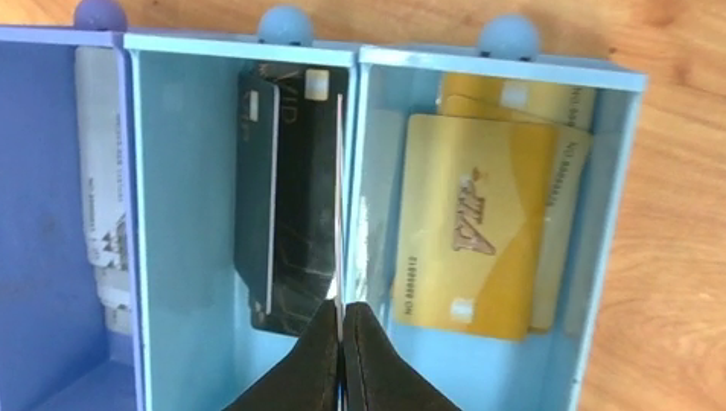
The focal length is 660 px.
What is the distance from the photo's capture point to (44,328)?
0.933 ft

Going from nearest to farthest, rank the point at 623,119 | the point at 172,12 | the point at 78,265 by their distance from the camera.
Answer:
1. the point at 623,119
2. the point at 172,12
3. the point at 78,265

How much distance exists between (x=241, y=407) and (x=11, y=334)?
0.225 metres

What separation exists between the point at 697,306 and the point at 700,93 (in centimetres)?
7.9

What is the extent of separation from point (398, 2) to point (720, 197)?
137 millimetres

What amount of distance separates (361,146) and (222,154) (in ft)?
0.317

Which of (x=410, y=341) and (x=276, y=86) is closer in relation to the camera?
(x=276, y=86)

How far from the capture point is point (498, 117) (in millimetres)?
244

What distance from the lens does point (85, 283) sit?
0.309 meters

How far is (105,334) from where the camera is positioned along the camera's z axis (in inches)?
12.75

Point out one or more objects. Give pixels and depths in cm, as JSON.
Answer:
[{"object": "pale card", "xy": [101, 181], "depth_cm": 29.6}]

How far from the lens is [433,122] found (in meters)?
0.248

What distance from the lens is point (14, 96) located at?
256 mm

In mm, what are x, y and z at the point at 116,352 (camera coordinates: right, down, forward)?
(-124, 74, 325)

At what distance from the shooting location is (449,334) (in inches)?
10.79

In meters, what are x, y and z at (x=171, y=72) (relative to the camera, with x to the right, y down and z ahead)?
(-0.066, -0.045, 0.226)

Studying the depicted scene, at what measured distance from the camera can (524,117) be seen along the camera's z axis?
241mm

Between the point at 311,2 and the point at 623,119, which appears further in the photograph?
the point at 311,2
